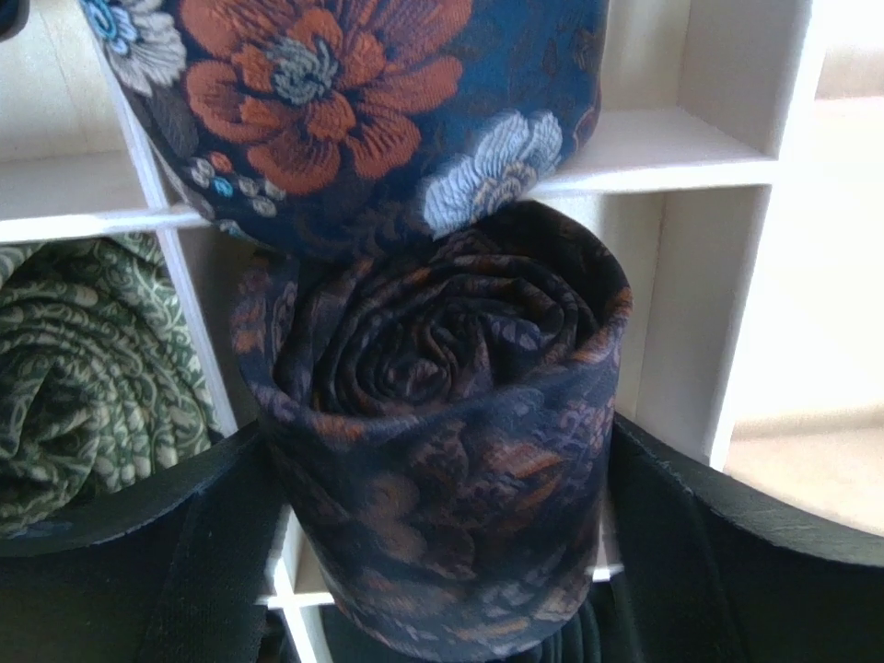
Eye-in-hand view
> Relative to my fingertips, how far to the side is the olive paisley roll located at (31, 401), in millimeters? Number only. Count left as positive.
90
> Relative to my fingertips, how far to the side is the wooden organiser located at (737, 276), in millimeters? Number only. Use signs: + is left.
-60
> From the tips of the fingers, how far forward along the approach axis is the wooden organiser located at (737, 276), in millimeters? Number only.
7
